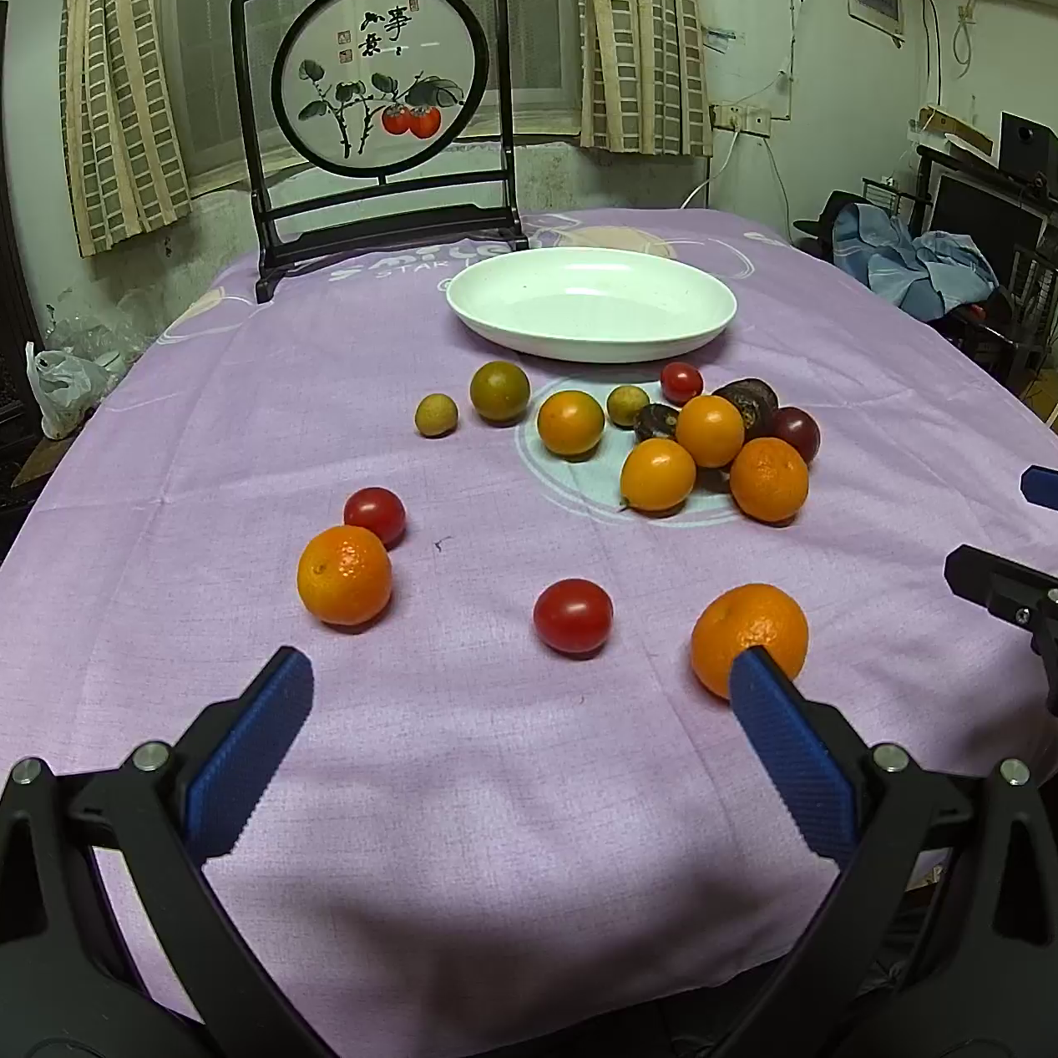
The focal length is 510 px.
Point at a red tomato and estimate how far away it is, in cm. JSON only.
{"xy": [573, 615], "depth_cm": 18.7}
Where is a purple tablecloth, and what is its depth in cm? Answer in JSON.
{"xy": [437, 774], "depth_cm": 15.6}
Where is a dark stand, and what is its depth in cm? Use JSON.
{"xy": [382, 135], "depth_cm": 51.8}
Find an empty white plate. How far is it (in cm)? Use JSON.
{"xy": [590, 304], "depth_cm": 45.7}
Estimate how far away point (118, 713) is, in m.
0.165
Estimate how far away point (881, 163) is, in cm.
107.6
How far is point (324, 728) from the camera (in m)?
0.171
